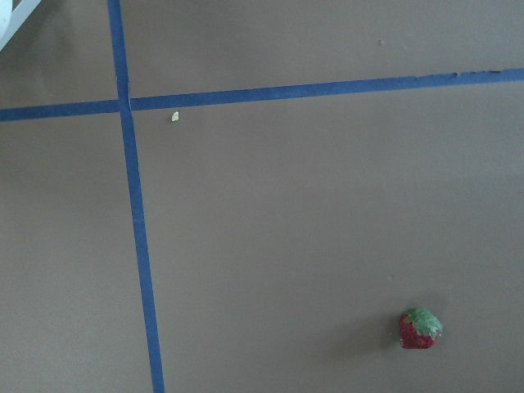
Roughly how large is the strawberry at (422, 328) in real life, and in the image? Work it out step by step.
True size ~ 3.2 cm
Endpoints: (399, 328), (441, 328)
Size in the image = 441 - 399 = 42 px
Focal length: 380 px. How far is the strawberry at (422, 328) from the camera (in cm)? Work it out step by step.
Distance = focal length * true size / size in the image = 380 * 3.2 / 42 = 29.0 cm
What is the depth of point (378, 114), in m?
0.30
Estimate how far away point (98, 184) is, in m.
0.30
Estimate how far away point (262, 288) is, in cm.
31.9
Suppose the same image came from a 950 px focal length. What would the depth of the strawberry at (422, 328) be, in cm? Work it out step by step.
Distance = focal length * true size / size in the image = 950 * 3.2 / 42 = 72.4 cm
